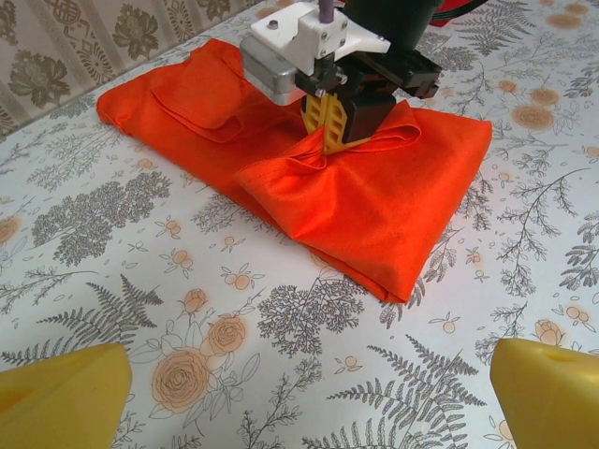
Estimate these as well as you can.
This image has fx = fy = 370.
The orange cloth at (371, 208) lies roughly 19.1 cm from the fingertips.
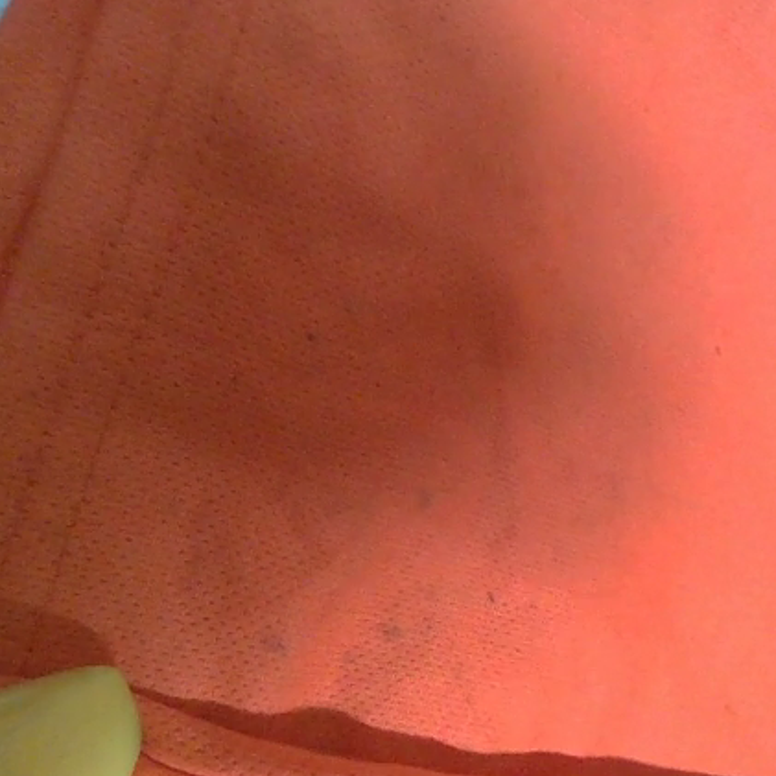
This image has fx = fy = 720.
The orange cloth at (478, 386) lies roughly 5.2 cm from the fingertips.
